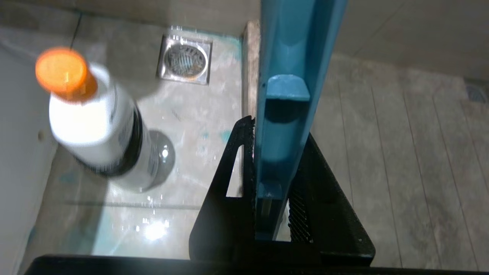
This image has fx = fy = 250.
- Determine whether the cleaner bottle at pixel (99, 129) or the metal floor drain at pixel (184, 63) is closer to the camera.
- The nearer one is the cleaner bottle.
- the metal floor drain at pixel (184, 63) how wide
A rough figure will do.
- Close to 94 mm.
